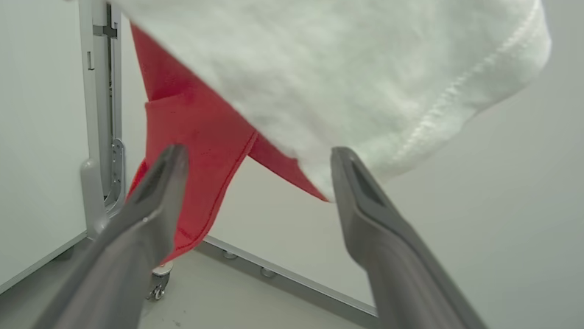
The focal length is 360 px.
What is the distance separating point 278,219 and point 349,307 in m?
0.266

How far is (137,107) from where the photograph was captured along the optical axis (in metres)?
0.743

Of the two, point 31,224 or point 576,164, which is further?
point 31,224

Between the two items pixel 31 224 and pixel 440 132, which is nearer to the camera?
pixel 440 132

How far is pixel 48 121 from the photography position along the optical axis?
56.2cm

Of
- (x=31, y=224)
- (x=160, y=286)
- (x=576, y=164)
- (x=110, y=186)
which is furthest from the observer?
(x=110, y=186)

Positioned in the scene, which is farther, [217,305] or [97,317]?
[217,305]

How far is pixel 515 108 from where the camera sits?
20.89 inches

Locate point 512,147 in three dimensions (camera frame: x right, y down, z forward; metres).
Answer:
(0.314, -0.025, 0.554)

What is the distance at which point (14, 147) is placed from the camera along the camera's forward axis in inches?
20.46

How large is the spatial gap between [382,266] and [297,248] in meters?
0.682

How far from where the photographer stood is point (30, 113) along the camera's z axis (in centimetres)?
52.6

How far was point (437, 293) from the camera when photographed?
0.229 ft

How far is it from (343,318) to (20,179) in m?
0.673

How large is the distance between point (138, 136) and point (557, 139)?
0.744 meters

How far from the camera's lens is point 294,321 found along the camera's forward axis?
0.769 meters

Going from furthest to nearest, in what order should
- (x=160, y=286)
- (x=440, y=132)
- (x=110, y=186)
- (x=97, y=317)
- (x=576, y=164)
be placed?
(x=110, y=186) > (x=160, y=286) > (x=576, y=164) > (x=440, y=132) > (x=97, y=317)

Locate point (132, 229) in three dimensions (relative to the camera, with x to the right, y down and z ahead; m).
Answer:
(-0.035, 0.014, 0.076)

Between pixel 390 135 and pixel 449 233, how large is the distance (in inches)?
21.54

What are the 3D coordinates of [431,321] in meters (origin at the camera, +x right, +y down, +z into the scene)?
(0.023, 0.026, 0.066)

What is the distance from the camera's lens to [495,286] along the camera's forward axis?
2.109 feet

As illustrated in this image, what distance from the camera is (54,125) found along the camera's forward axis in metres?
0.576

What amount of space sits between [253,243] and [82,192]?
36.8 cm
